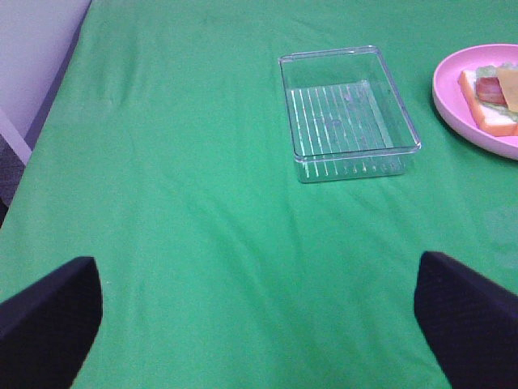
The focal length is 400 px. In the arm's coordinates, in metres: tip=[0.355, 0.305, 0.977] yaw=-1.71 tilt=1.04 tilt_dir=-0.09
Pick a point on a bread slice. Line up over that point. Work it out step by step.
Bread slice: at (490, 121)
Going straight down, the gripper lands: below the picture
Error right in the picture ≈ 0.255 m
Error up in the picture ≈ 0.289 m
Picture right, in the arm's axes = (cos(yaw), sin(yaw)) = (cos(-1.71), sin(-1.71)) = (-0.139, -0.990)
Picture up, in the arm's axes = (-sin(yaw), cos(yaw)) = (0.990, -0.139)
Move = error right × picture right + error up × picture up = 0.255 × (-0.139, -0.990) + 0.289 × (0.990, -0.139) = (0.251, -0.293) m
New position = tip + move = (0.355, 0.305) + (0.251, -0.293) = (0.606, 0.012) m
Distance to move = √(0.251² + (-0.293)²) = 0.386 m
Lined up before moving (within 0.02 m)? 0.386 ≥ 0.02, so no
